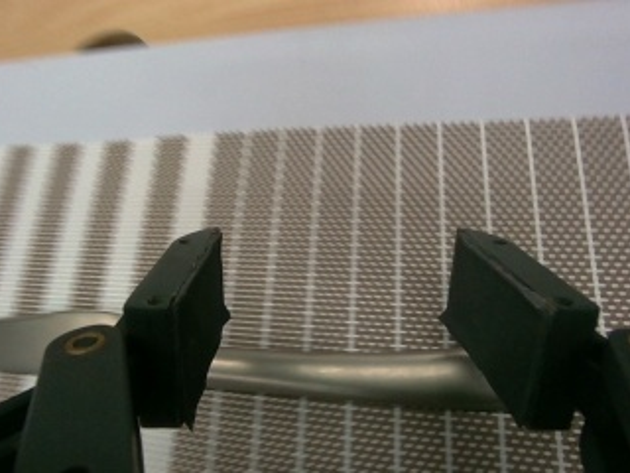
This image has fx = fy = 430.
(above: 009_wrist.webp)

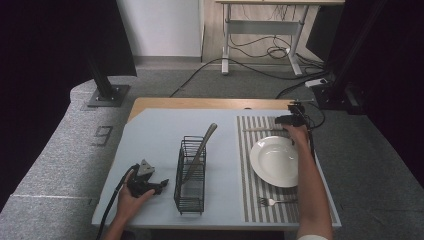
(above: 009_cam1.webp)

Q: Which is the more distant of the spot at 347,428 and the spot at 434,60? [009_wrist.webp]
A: The spot at 434,60
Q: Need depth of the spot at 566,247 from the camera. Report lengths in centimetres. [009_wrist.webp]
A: About 12.4 cm
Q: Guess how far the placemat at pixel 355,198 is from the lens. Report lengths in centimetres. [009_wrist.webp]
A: About 14.0 cm
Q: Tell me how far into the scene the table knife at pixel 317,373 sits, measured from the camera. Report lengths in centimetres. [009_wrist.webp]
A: About 12.2 cm
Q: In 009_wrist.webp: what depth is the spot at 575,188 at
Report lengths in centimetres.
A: About 12.9 cm
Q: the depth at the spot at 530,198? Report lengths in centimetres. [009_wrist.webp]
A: About 13.1 cm
